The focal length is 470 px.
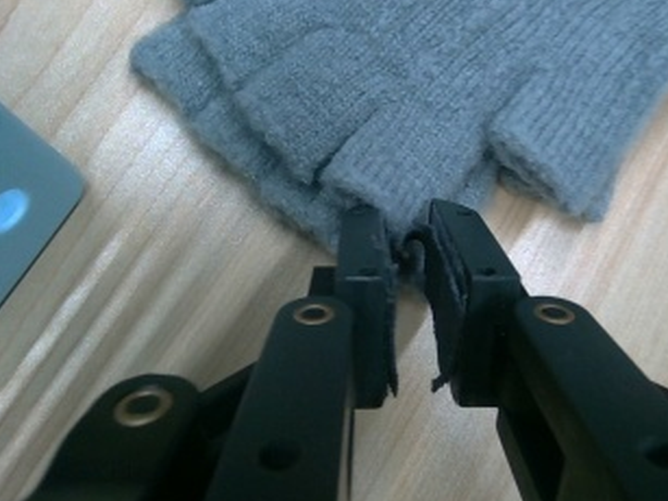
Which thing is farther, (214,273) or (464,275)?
(214,273)

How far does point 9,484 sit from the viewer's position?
0.102 meters

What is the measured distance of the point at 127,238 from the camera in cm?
11.2

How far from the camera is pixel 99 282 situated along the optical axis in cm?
11.0

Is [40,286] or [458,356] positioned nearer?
[458,356]

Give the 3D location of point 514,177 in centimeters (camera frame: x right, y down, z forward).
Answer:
(4.6, -1.9, 11.7)

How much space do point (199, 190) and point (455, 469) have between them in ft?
0.291

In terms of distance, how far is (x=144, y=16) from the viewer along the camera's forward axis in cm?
12.3

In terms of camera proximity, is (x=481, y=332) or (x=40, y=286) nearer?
(x=481, y=332)

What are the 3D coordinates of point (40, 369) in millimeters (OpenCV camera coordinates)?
(-63, 25, 106)

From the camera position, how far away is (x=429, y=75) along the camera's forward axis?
11.4cm

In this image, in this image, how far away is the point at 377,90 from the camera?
0.370 feet

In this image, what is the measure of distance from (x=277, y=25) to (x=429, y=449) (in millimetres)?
107

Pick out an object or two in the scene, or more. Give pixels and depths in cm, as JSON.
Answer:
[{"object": "glove", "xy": [425, 88], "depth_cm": 11.3}]

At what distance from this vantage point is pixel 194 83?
113 mm

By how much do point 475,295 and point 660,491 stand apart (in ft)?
0.118

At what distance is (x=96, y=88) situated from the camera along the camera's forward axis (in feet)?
0.389

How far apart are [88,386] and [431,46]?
11.1 cm
